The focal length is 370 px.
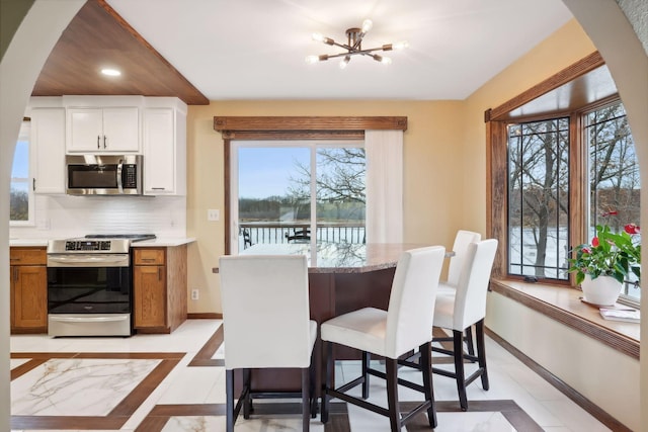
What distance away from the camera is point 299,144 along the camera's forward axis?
419 cm

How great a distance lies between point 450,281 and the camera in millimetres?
3061

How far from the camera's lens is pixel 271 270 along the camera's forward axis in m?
1.65

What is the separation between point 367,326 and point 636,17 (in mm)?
1578

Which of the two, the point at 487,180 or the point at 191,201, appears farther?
the point at 191,201

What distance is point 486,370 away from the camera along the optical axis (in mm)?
2434

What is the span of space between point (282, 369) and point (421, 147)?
9.60 feet

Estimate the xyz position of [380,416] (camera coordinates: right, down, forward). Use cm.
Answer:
(33, 116, 211)

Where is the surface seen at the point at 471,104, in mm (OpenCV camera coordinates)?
(1572, -1188, 3896)

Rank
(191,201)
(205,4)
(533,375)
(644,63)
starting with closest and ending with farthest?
(644,63) < (205,4) < (533,375) < (191,201)

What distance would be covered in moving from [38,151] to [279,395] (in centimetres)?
348

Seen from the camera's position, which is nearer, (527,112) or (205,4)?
(205,4)

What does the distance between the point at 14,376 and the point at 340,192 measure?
326 cm

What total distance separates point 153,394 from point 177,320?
144 centimetres

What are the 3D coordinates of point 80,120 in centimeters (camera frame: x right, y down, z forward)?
(-243, -95, 364)

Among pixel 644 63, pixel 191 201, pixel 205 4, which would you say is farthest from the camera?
pixel 191 201

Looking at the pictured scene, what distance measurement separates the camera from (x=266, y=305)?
1694 millimetres

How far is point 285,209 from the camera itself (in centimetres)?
428

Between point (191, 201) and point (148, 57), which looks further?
point (191, 201)

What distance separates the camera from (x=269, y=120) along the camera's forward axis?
3.98 m

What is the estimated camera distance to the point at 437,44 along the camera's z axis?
105 inches

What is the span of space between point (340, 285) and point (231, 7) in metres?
1.86

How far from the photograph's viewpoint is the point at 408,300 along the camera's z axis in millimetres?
1787
